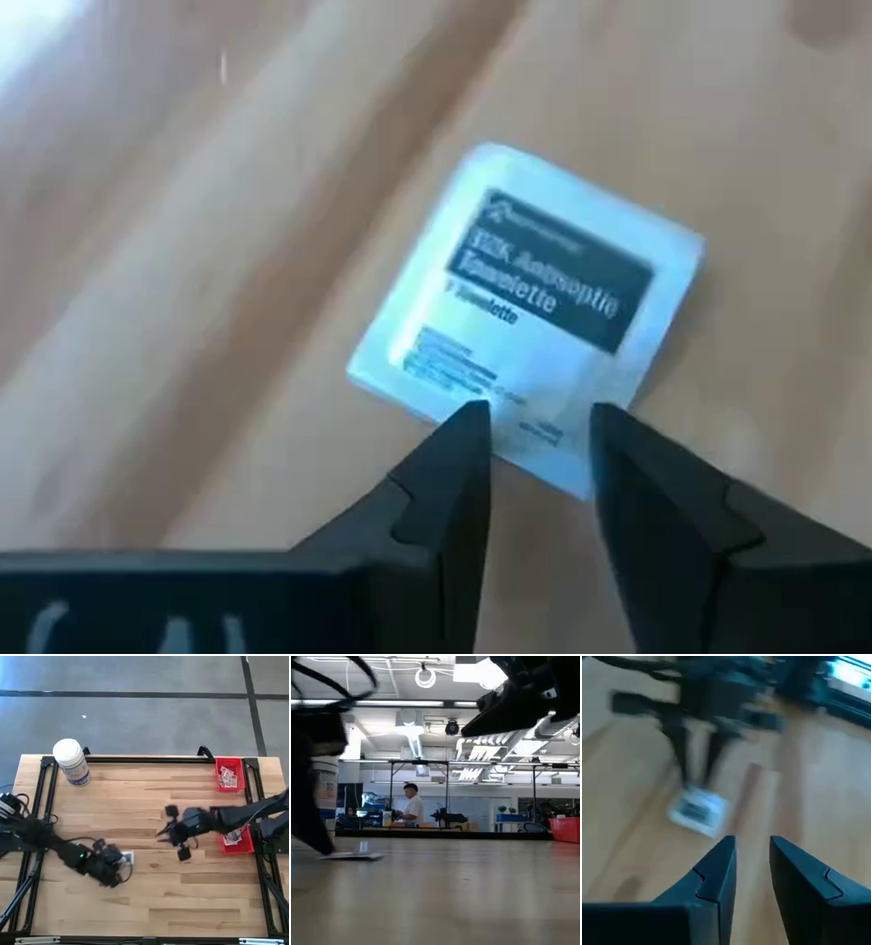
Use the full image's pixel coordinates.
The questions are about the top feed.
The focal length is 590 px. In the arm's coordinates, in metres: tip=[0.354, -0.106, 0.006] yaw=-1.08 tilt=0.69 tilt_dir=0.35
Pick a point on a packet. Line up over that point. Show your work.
Packet: pixel (527, 318)
Going straight down, the gripper lands at: (549, 435)
Offset right in the picture ≈ -0.004 m
Offset up in the picture ≈ 0.022 m
Picture right, in the arm's axes = (cos(yaw), sin(yaw)) = (cos(-1.08), sin(-1.08)) = (0.471, -0.882)
Picture up, in the arm's axes = (-sin(yaw), cos(yaw)) = (0.882, 0.471)
Move = offset right * picture right + offset up * picture up = -0.004 * (0.471, -0.882) + 0.022 * (0.882, 0.471) = (0.018, 0.014) m
New position = tip + move = (0.354, -0.106) + (0.018, 0.014) = (0.372, -0.092) m
Distance to move = sqrt(0.018^2 + 0.014^2) = 0.023 m
Already lined up (within 0.02 m)? 0.023 >= 0.02, so no
